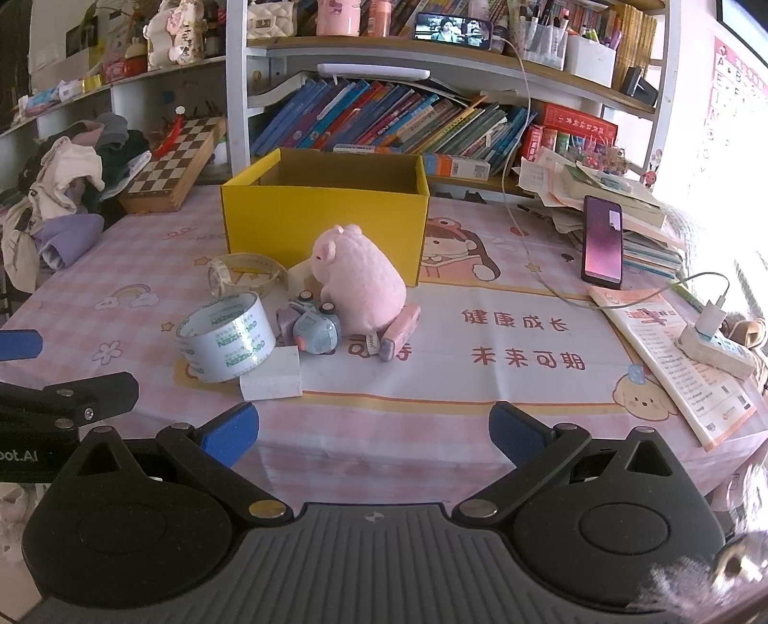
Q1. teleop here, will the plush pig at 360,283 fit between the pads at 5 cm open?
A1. no

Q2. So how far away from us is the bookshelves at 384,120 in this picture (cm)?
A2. The bookshelves at 384,120 sits about 70.1 cm away.

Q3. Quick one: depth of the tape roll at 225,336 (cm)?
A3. I'd estimate 25.9 cm.

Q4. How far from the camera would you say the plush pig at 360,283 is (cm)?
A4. Roughly 32.1 cm from the viewpoint.

